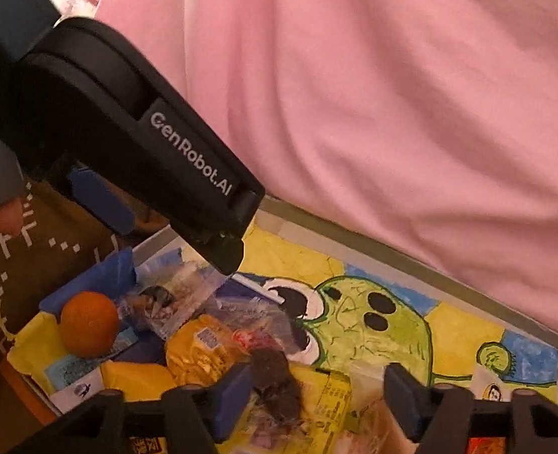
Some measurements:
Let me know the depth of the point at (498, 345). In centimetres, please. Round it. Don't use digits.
Twenty-six centimetres
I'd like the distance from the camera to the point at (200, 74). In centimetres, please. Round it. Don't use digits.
Thirty-two centimetres
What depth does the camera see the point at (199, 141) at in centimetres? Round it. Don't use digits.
Nine centimetres
